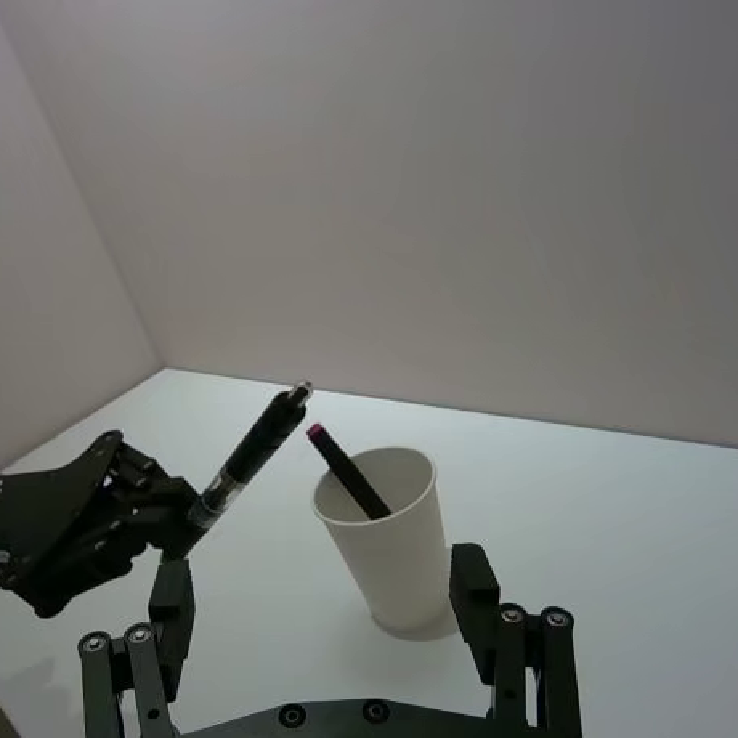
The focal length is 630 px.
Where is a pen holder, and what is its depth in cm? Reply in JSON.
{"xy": [397, 557], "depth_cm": 41.8}
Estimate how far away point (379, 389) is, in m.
0.775
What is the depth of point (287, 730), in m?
0.103
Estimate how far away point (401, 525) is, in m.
0.405
